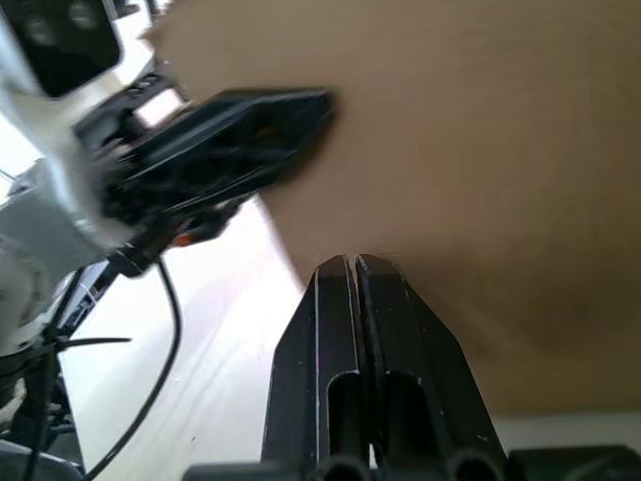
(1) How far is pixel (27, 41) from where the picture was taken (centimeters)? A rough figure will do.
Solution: It's 11 centimeters away.
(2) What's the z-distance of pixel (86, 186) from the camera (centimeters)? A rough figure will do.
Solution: That's 14 centimeters.
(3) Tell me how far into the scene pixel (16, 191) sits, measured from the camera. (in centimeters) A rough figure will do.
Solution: The camera is 17 centimeters from pixel (16, 191).
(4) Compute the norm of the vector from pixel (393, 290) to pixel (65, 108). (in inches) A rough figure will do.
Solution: Around 5 inches, point to point.
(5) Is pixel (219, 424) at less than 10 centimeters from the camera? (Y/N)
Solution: N
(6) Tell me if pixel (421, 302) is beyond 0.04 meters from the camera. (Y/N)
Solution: Y
